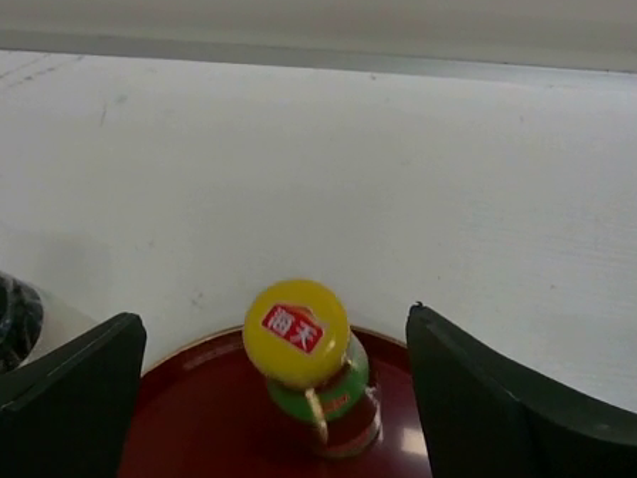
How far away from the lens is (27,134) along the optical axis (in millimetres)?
471

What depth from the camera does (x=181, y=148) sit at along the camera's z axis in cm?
44.5

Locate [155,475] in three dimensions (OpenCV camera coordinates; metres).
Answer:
(-0.101, 0.147, 0.338)

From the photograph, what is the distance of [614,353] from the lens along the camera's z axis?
344mm

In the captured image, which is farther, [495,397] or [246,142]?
[246,142]

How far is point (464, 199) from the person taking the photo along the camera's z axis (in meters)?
0.399

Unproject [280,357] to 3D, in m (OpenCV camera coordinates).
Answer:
(-0.011, 0.036, 0.168)

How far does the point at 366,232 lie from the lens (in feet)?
1.301

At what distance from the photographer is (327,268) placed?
1.273 ft

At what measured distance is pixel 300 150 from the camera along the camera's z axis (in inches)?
17.00

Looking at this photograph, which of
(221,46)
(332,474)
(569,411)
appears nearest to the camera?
(569,411)

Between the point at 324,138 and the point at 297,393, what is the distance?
27.4 centimetres

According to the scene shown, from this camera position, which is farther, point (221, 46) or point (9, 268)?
point (221, 46)

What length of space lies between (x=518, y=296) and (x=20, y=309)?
0.296m

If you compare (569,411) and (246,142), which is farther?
(246,142)

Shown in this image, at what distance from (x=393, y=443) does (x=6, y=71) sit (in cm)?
46.9

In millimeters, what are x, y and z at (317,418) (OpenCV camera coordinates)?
(0, 68, 210)

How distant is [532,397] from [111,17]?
0.538 m

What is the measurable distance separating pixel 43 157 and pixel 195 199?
0.147 metres

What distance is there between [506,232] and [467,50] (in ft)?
0.544

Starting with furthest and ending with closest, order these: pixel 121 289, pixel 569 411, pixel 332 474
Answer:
pixel 121 289
pixel 332 474
pixel 569 411

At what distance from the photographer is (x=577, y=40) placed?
0.438 meters

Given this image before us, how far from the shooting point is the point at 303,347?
0.168m
